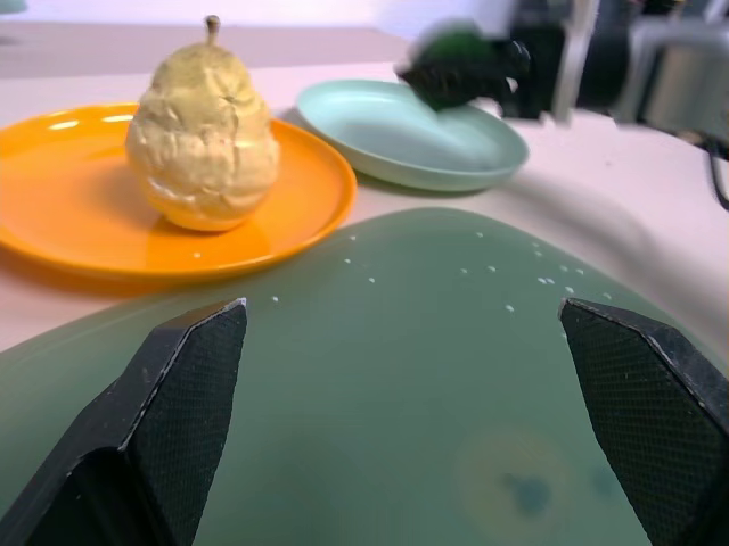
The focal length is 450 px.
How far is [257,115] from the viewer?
8.23 inches

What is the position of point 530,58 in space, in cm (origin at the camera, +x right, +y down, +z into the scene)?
(9.5, -12.4, 25.5)

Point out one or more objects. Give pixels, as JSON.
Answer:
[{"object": "green ball", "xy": [457, 56]}]

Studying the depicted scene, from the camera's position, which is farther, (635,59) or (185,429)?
(635,59)

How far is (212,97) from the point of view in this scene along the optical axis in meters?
0.195

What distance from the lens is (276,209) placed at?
0.855 ft

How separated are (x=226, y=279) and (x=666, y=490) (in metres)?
0.181

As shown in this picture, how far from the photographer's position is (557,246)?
11.45 inches

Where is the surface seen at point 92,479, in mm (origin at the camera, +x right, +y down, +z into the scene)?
(-34, 26, 55)

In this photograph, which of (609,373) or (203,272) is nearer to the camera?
(609,373)

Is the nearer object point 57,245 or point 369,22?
point 57,245

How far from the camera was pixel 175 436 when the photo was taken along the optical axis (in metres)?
0.067

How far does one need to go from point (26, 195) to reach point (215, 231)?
0.096 meters

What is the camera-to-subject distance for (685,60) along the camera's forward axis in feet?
0.747

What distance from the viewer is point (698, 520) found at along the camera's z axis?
0.061 m

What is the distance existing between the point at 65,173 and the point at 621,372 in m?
0.284

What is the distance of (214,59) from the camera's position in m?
0.198

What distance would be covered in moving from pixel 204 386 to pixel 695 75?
275 millimetres
